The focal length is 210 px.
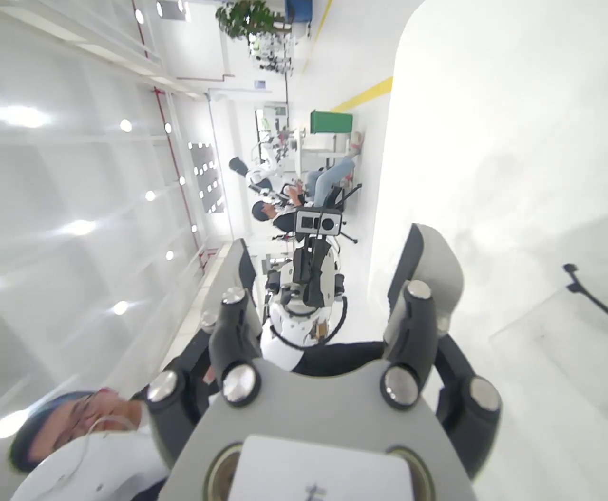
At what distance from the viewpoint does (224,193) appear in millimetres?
6545

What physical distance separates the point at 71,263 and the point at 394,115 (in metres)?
5.139

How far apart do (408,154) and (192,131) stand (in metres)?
7.470

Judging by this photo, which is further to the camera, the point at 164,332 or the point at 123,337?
the point at 164,332

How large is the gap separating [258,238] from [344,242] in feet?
14.777

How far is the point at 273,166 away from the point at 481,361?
2763mm

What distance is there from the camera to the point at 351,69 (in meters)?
2.334

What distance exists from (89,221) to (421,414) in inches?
213.47

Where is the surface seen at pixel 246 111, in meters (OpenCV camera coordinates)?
(-2.159, -3.489, 5.991)

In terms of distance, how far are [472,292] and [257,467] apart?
10.39 inches

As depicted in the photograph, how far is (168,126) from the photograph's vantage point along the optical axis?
18.459 ft

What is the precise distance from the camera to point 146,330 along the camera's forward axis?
176.40 inches

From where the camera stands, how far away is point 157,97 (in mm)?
5330

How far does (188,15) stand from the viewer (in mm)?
4975

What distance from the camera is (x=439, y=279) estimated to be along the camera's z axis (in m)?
0.087

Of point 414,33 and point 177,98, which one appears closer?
point 414,33

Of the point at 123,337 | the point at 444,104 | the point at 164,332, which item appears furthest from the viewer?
the point at 164,332

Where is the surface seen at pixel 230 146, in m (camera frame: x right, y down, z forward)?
(-2.743, -2.623, 6.274)

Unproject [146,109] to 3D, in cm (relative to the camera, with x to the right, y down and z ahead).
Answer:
(-413.4, -293.3, 498.1)

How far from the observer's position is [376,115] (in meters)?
1.863

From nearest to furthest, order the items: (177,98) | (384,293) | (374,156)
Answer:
(384,293) → (374,156) → (177,98)

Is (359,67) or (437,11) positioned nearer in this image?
(437,11)

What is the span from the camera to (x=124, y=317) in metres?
4.098
